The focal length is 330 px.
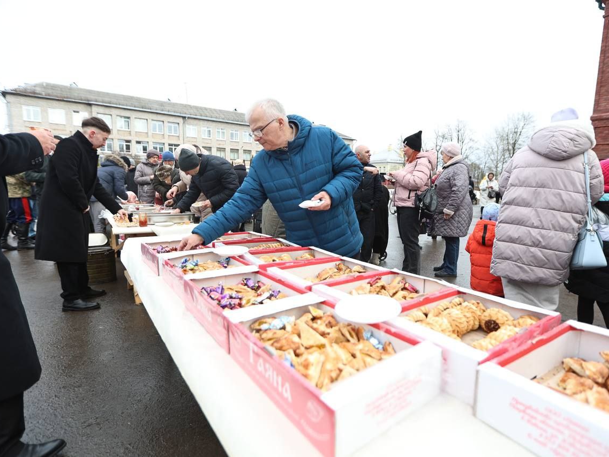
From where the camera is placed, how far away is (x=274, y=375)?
0.81 m

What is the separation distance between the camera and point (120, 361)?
271 cm

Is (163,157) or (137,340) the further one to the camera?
(163,157)

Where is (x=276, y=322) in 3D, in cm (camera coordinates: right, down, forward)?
(-10, 33, 115)

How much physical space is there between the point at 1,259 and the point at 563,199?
286cm

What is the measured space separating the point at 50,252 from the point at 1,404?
2.27m

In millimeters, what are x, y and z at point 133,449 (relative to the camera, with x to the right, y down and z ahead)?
(-925, 1198, 1821)

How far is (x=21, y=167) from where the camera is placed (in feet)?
4.87

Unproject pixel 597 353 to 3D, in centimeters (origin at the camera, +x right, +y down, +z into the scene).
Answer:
(85, 36, 92)

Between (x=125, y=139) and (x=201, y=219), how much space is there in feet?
115

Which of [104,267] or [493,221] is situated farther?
[104,267]

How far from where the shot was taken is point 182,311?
61.0 inches

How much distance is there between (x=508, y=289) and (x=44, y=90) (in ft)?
135

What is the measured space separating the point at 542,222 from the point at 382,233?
3.64m

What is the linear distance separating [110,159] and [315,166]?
6086mm

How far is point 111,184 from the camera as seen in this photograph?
679 centimetres

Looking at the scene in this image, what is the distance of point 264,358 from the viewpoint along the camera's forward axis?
0.85 m

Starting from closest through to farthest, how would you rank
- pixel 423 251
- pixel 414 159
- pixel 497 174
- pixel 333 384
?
pixel 333 384, pixel 414 159, pixel 423 251, pixel 497 174

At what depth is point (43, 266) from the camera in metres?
5.68

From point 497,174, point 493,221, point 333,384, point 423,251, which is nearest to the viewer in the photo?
point 333,384

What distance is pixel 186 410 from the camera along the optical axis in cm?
212

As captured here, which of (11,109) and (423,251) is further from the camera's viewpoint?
(11,109)

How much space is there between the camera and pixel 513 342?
88 cm
